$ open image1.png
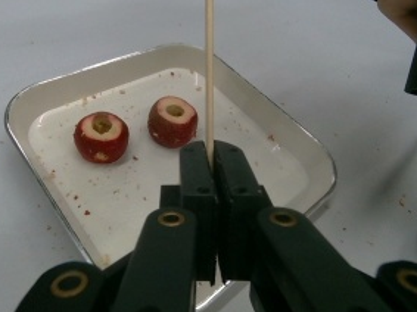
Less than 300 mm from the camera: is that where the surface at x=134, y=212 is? Yes.
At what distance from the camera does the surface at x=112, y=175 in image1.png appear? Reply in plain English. Roughly 170 mm.
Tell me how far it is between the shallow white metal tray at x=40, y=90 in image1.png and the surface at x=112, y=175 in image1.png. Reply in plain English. About 68 mm.
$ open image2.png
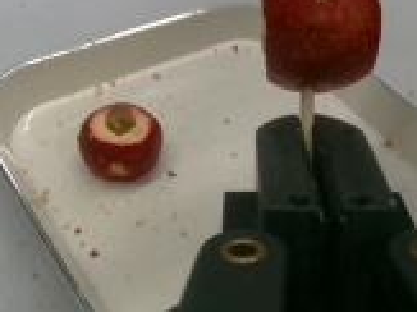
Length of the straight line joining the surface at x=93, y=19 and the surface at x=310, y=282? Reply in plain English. Around 228 mm.
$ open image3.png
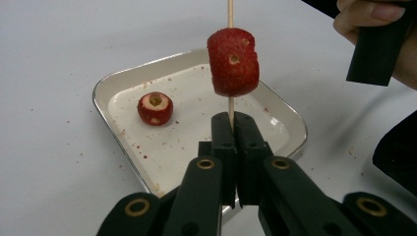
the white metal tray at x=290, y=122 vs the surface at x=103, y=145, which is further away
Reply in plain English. I'd go with the white metal tray at x=290, y=122.
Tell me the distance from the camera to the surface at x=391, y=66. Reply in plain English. 133 mm.
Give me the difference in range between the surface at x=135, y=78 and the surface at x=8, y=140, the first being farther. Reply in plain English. I'd say 50 mm.
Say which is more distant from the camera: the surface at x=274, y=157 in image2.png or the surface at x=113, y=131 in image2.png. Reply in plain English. I'd go with the surface at x=113, y=131 in image2.png.
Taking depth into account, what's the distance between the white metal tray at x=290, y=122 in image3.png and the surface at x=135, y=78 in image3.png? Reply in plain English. I get 156 mm.
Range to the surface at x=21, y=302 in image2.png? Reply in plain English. The depth is 175 mm.
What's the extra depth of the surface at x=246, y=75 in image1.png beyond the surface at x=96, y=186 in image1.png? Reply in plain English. Approximately 102 mm.
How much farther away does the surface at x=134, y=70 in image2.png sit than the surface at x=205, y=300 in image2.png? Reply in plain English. 184 mm more distance.
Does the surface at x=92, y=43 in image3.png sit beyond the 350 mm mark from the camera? No.
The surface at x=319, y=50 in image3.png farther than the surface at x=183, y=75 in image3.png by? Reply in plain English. Just about 99 mm.
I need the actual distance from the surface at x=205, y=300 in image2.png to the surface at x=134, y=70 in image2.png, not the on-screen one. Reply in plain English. It's about 194 mm.
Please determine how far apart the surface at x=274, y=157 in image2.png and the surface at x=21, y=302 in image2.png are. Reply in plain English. I get 117 mm.
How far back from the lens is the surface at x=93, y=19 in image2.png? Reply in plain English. It's 276 mm away.
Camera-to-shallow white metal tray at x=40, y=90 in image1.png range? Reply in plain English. 178 mm or so.
